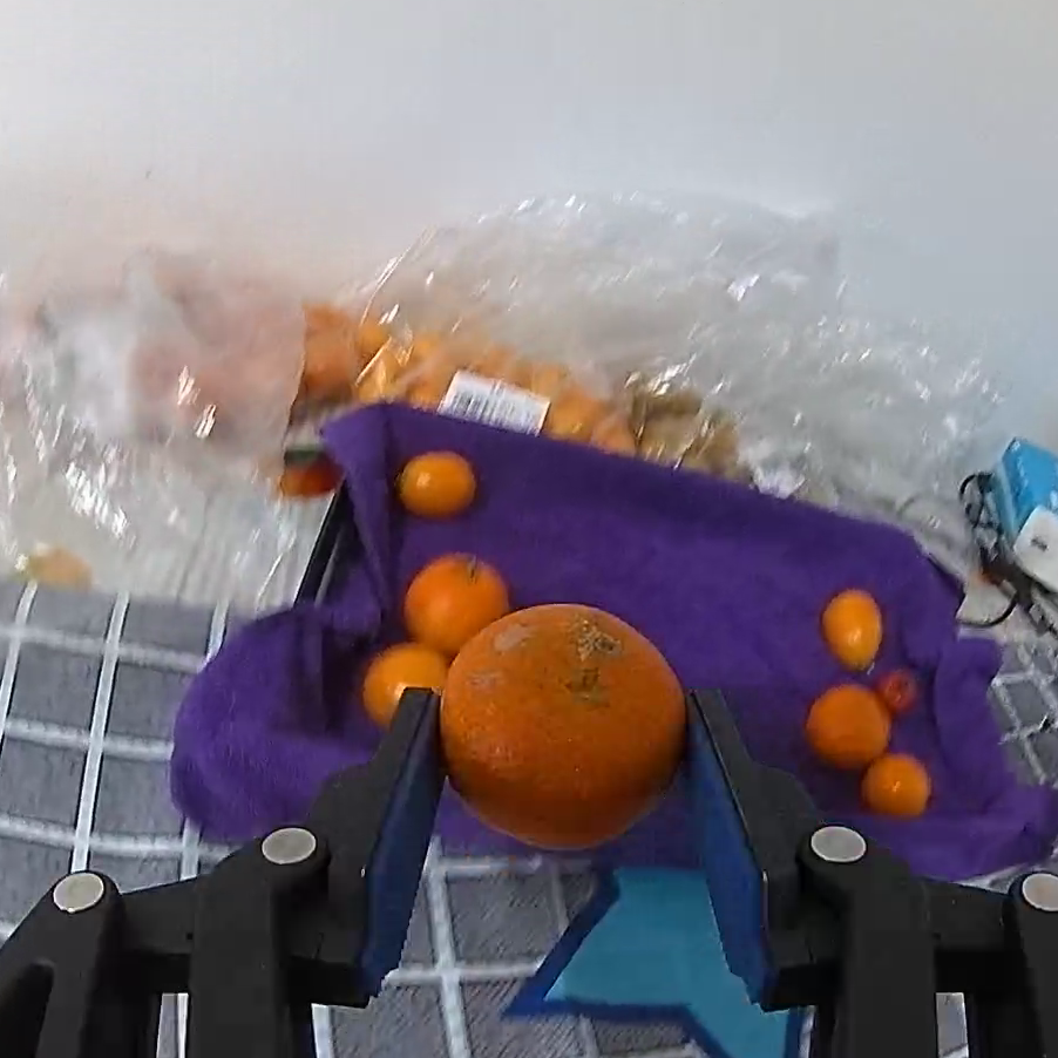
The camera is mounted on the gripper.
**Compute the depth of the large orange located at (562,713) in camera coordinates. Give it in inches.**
4.0 in

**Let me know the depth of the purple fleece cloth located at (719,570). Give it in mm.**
384 mm

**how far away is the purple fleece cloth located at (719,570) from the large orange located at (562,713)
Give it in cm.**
29.4 cm

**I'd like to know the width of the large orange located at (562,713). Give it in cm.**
3.8 cm

